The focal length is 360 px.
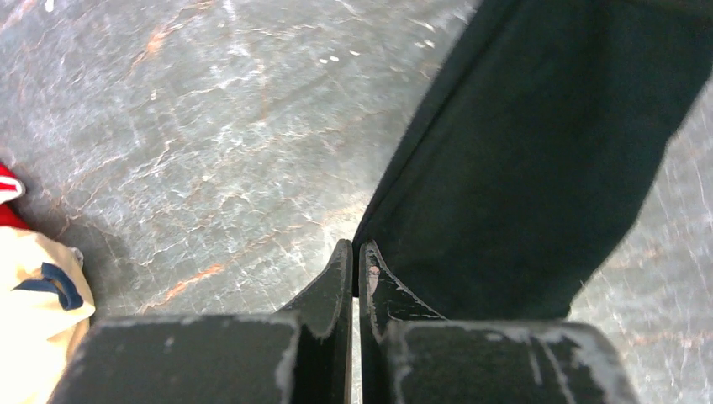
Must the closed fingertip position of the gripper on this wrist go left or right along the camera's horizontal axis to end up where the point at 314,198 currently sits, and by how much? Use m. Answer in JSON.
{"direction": "left", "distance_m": 0.030}

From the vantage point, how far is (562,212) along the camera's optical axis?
21.3 centimetres

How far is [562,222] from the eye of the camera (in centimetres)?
21.3

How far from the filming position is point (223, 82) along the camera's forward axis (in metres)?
0.250

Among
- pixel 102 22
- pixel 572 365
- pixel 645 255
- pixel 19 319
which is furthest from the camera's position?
pixel 102 22

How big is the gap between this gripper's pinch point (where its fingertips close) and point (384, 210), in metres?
0.085

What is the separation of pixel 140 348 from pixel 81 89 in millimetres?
323

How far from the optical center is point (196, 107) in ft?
0.836

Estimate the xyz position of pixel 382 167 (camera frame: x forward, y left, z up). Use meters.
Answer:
(0.232, -0.013, 0.022)

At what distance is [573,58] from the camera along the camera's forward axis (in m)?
0.206

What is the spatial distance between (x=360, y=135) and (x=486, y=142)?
0.078 m

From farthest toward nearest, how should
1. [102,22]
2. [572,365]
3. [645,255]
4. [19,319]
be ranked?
[102,22], [19,319], [645,255], [572,365]

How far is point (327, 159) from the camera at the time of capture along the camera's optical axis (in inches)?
9.41

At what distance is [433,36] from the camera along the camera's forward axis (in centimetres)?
22.2

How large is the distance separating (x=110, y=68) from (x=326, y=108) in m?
0.170

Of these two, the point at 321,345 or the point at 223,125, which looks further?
the point at 223,125

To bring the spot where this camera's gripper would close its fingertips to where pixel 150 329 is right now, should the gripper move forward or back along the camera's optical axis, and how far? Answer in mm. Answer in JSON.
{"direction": "back", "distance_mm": 116}

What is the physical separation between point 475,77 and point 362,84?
0.069m

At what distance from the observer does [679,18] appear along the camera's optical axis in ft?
0.643

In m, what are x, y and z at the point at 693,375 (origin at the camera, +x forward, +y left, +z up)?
(0.205, -0.189, -0.098)

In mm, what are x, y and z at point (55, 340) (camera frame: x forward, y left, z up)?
(244, 208, -93)

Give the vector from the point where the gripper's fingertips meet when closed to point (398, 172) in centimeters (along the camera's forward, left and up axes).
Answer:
(8.1, -2.5, 3.8)

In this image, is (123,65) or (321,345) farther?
(123,65)

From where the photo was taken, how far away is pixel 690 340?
205 millimetres

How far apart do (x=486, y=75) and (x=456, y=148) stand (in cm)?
4.6

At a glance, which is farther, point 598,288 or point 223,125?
point 223,125

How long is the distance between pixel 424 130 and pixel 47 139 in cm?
28.9
